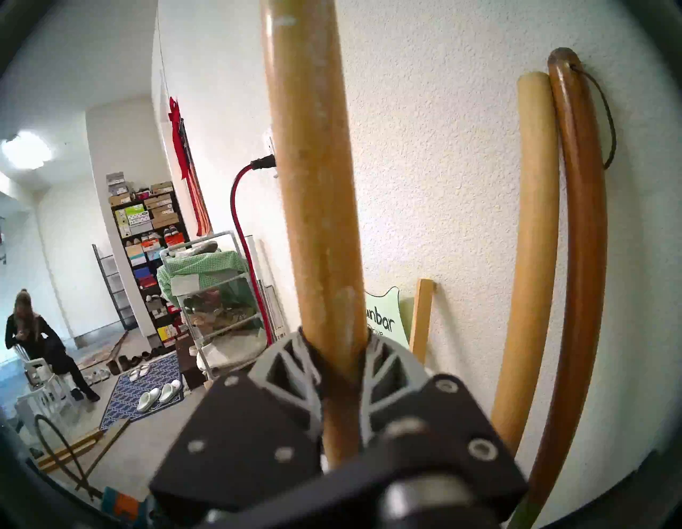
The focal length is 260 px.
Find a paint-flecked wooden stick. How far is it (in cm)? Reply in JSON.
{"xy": [304, 74], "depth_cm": 7.5}
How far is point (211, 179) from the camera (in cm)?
126.1
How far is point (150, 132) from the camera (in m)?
2.932
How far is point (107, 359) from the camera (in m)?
3.255
